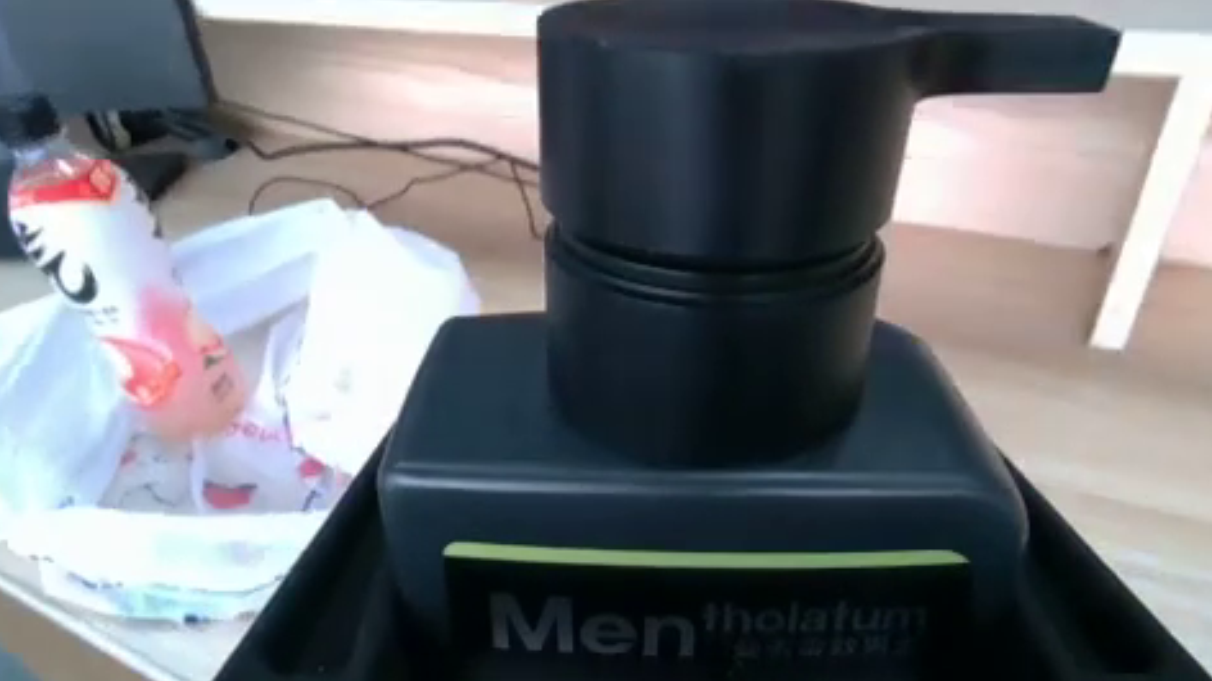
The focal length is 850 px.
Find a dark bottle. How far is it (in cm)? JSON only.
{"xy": [707, 530], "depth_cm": 8.3}
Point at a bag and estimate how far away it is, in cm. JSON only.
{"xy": [11, 456], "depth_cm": 48.4}
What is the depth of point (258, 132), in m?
0.83
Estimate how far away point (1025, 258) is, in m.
0.56
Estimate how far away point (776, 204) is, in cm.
7.1
